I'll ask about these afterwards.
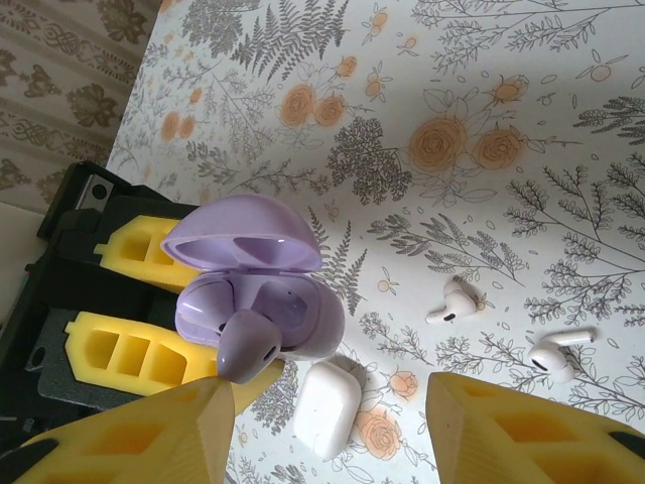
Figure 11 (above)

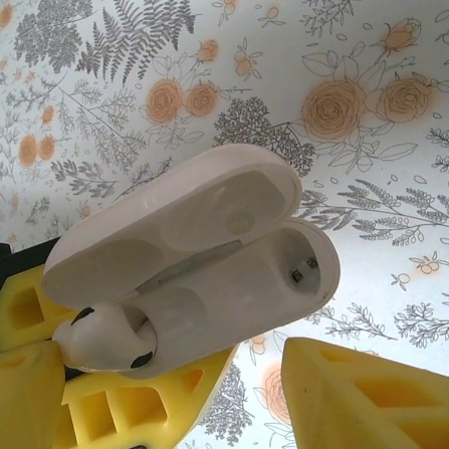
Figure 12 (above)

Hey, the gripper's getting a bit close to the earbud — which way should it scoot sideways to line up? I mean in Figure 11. right
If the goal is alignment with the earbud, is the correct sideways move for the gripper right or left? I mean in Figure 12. left
